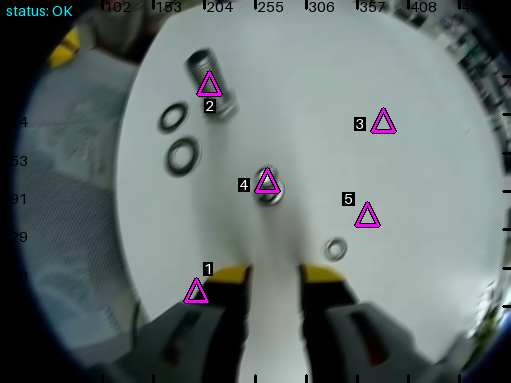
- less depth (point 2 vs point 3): point 2
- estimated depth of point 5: 125 mm
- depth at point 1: 120 mm
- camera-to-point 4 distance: 68 mm
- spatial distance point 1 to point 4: 121 mm
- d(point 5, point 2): 158 mm
